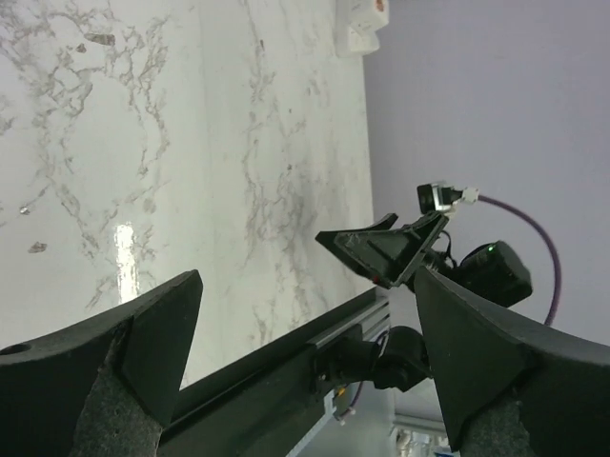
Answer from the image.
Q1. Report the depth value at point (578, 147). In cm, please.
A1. 71.7cm, roughly.

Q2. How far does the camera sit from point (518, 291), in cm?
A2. It's about 42.2cm away.

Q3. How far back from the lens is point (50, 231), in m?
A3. 0.248m or so.

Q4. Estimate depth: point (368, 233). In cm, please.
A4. Looks like 41.2cm.

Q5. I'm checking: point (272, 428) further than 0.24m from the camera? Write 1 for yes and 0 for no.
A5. 1

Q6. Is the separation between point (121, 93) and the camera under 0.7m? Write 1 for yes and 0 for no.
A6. 1

